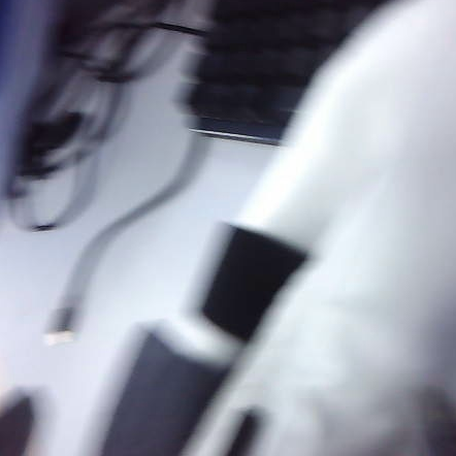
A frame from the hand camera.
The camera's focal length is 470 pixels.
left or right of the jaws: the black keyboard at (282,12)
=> That's right.
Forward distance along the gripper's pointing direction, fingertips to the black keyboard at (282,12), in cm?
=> About 21.5 cm.
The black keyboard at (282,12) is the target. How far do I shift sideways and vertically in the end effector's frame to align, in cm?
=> Shift 1.2 cm to the right and 3.7 cm up.
